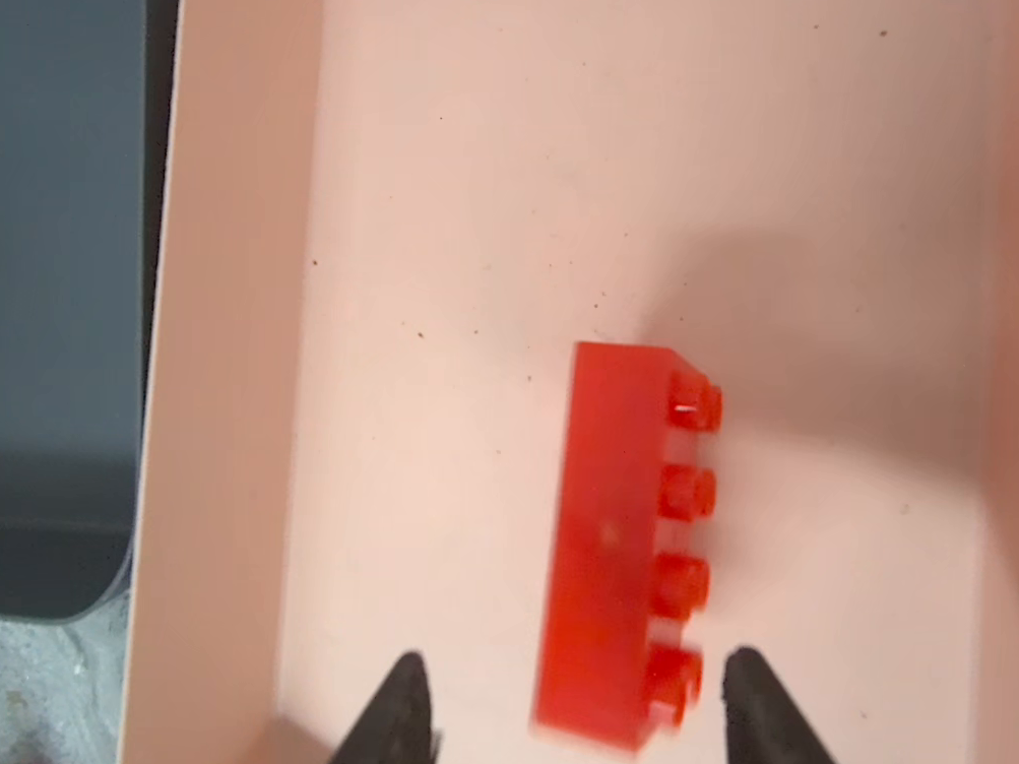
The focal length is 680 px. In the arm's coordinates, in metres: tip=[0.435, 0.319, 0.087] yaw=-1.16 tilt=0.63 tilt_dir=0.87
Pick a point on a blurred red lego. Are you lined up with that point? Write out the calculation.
Blurred red lego: at (618, 546)
Spot straight below the gripper: (608, 627)
Gap right in the picture ≈ 0.002 m
Gap up in the picture ≈ 0.012 m
Picture right, in the arm's axes = (cos(yaw), sin(yaw)) = (cos(-1.16), sin(-1.16)) = (0.399, -0.917)
Picture up, in the arm's axes = (-sin(yaw), cos(yaw)) = (0.917, 0.399)
Move = gap right × picture right + gap up × picture up = 0.002 × (0.399, -0.917) + 0.012 × (0.917, 0.399) = (0.012, 0.003) m
New position = tip + move = (0.435, 0.319) + (0.012, 0.003) = (0.447, 0.322) m
Distance to move = √(0.012² + 0.003²) = 0.012 m
Lined up (within 0.02 m)? 0.012 < 0.02, so yes
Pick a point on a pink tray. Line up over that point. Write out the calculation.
Pink tray: at (597, 73)
Spot straight below the gripper: (608, 627)
Gap right in the picture ≈ -0.012 m
Gap up in the picture ≈ 0.109 m
Picture right, in the arm's axes = (cos(yaw), sin(yaw)) = (cos(-1.16), sin(-1.16)) = (0.399, -0.917)
Picture up, in the arm's axes = (-sin(yaw), cos(yaw)) = (0.917, 0.399)
Move = gap right × picture right + gap up × picture up = -0.012 × (0.399, -0.917) + 0.109 × (0.917, 0.399) = (0.095, 0.054) m
New position = tip + move = (0.435, 0.319) + (0.095, 0.054) = (0.530, 0.373) m
Distance to move = √(0.095² + 0.054²) = 0.109 m
Lined up before the move (within 0.02 m)? 0.109 ≥ 0.02, so no
